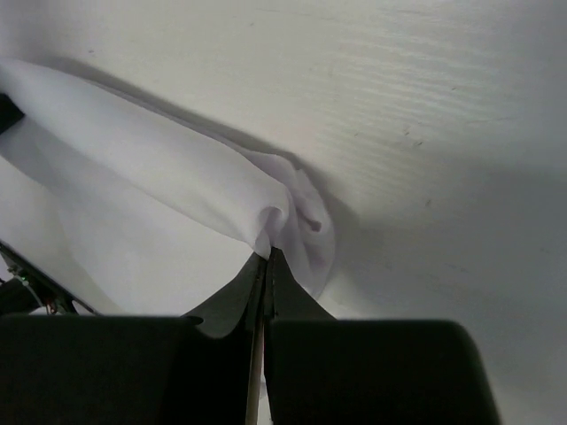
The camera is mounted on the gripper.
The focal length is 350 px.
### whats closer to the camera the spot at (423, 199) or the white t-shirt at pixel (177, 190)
The spot at (423, 199)

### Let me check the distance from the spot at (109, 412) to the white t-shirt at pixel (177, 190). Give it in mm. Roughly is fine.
Around 144 mm

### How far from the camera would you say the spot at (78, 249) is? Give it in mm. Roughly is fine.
Around 353 mm

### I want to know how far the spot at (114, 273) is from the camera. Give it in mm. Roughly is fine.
Around 348 mm

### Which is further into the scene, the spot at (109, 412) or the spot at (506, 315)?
The spot at (506, 315)

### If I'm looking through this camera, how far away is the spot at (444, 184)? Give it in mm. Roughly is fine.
Around 124 mm

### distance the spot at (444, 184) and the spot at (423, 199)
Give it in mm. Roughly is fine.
Around 10 mm

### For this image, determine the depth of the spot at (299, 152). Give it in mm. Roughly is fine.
Around 151 mm

